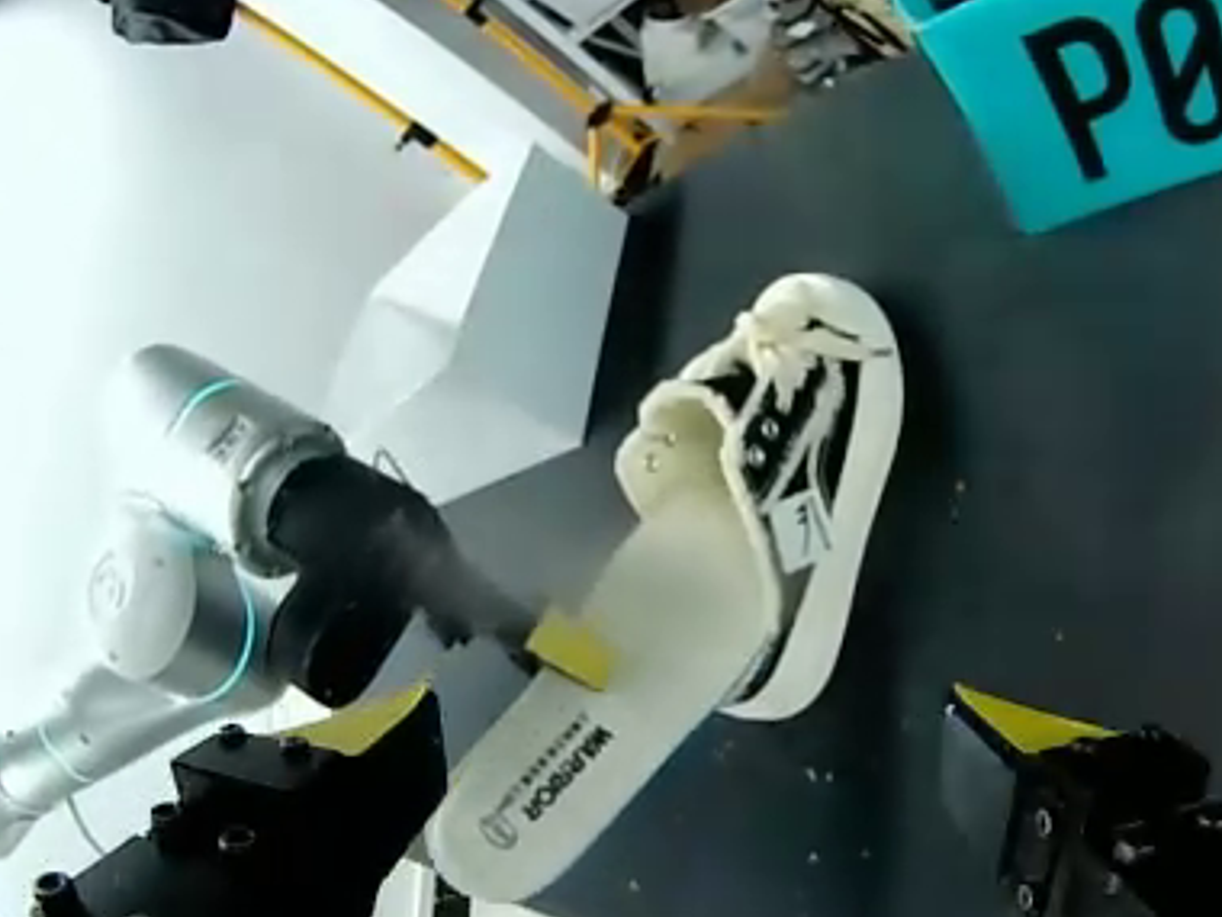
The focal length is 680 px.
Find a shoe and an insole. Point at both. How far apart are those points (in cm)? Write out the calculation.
Shoe: pixel (795, 400), depth ≈ 32.6 cm
Insole: pixel (567, 760), depth ≈ 26.4 cm
Offset in the image plane ≈ 18.7 cm
Depth offset = 32.6 − 26.4 = 6.2 cm
Straight-line distance = √(offset in the image plane² + depth offset²) = √(18.7² + 6.2²) = 19.7 cm
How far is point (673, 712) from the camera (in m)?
0.280
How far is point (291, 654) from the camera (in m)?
0.260
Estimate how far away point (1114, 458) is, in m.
0.275
